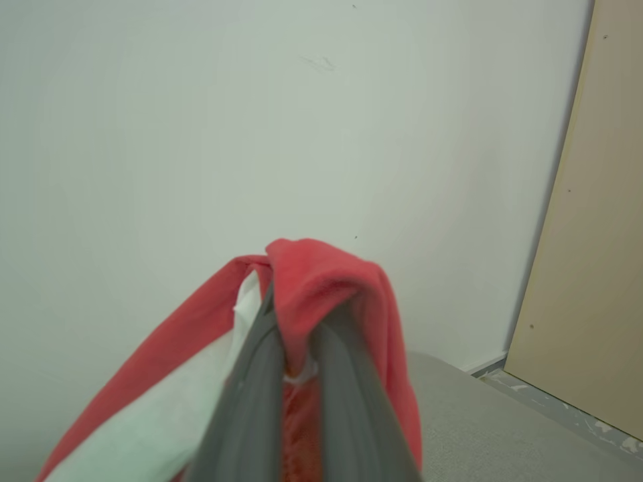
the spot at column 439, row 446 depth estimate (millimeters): 386
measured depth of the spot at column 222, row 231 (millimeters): 512
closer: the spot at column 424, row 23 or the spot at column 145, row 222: spot at column 145, row 222
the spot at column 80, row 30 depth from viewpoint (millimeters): 359
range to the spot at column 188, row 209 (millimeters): 475
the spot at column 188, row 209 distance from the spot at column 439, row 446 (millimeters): 461
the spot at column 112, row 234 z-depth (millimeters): 423
